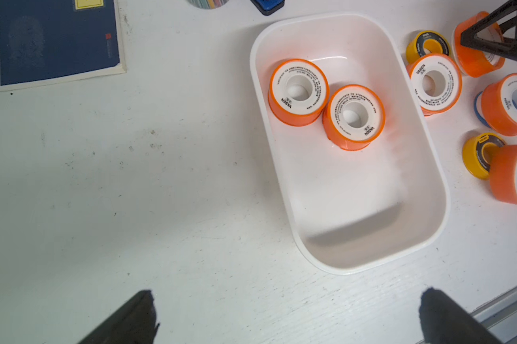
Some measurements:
Determine the left-right offset of the white storage box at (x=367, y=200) from the fingertips. Tell me briefly. Answer: Approximately 8.5cm right.
Determine the left-right offset of the orange sealing tape spool at (x=299, y=88) from the fingertips. Tell me briefly. Answer: Approximately 0.3cm right.
Report the depth value at the white storage box. Tell me briefly. Answer: Roughly 31.6cm.
How far to go forward till I'm level with the orange sealing tape spool at (x=299, y=88)? Tell me briefly. Answer: 25.7cm.
